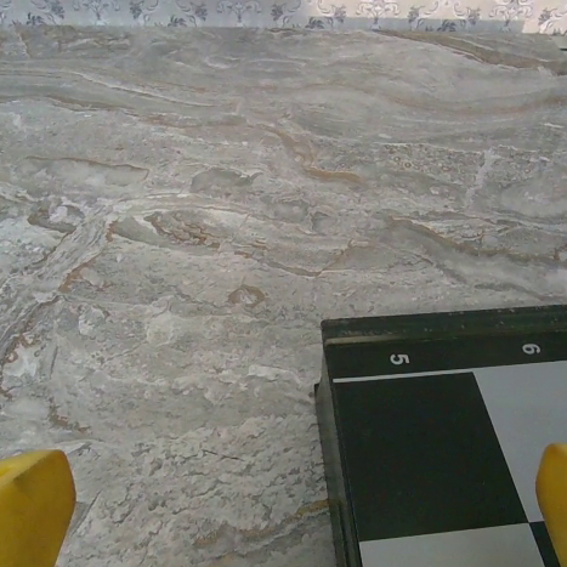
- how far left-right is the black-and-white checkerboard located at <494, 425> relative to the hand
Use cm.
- 5cm to the right
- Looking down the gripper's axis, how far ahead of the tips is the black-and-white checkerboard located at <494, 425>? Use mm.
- about 27mm
